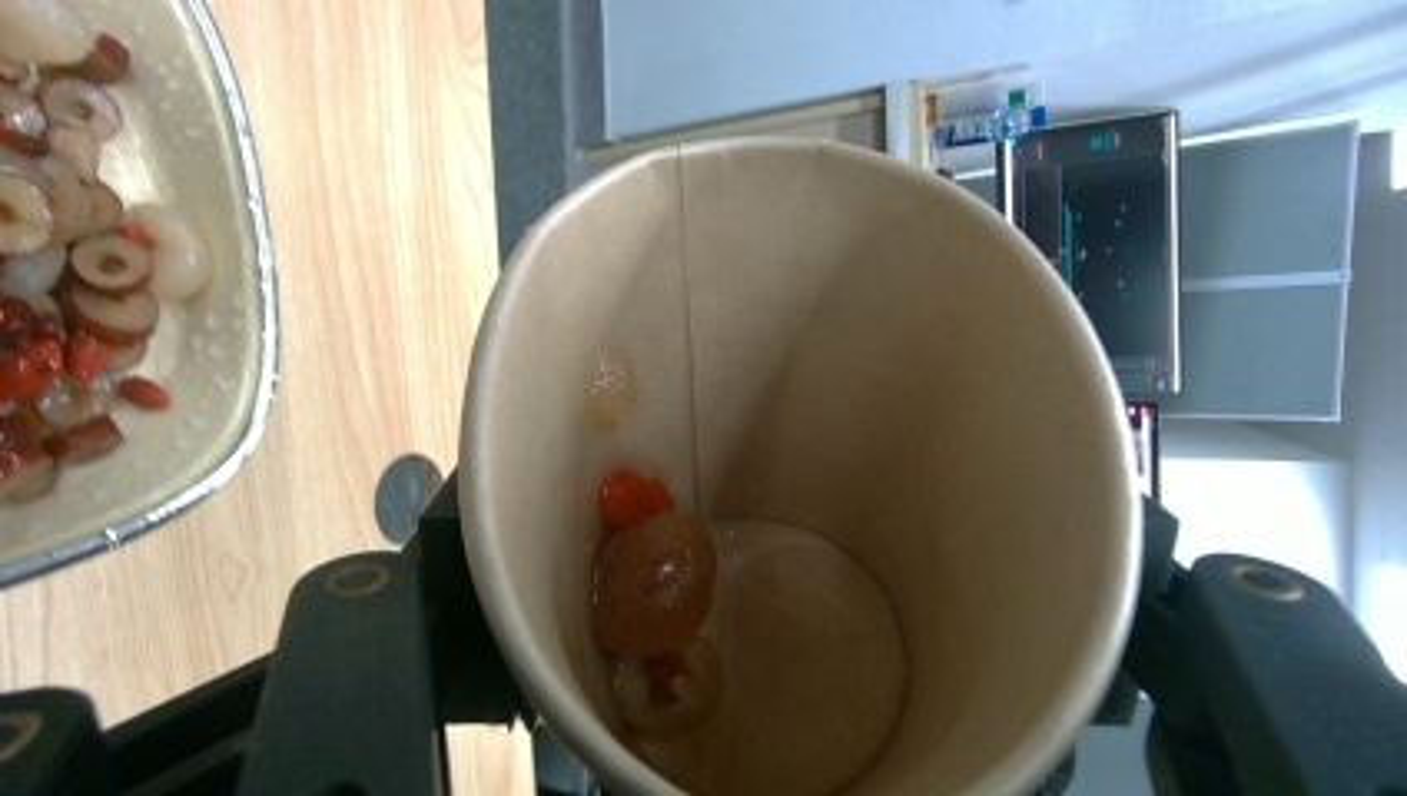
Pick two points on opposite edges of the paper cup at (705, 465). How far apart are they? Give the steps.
Real span: about 6.7 cm
Edge pixels: (462, 465), (1129, 465)
Span in pixels = 1129 - 462 = 667 px
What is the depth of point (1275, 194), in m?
1.640
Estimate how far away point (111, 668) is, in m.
0.259
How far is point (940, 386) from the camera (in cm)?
10.2
